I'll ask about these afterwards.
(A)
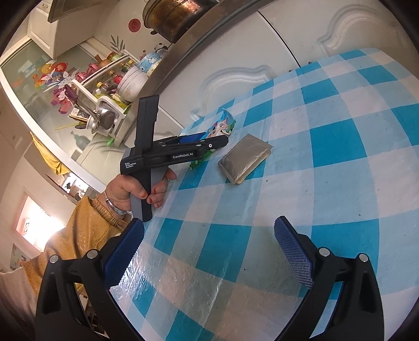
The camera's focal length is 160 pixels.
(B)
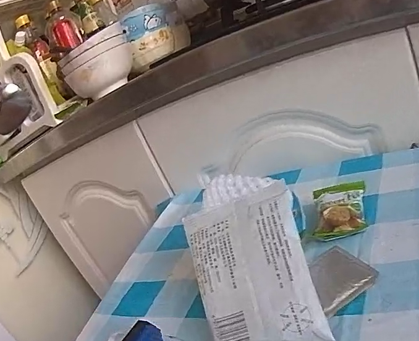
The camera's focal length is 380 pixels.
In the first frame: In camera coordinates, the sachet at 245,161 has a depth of 19.0 centimeters.
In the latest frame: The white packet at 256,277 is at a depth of 27.6 centimeters.
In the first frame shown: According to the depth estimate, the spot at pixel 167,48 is 73.2 centimeters from the camera.
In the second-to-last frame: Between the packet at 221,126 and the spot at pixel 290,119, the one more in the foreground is the spot at pixel 290,119.
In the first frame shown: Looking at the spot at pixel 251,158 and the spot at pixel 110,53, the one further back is the spot at pixel 110,53.
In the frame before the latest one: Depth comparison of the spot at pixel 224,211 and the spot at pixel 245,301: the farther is the spot at pixel 224,211.
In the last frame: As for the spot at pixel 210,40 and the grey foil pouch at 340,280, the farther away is the spot at pixel 210,40.
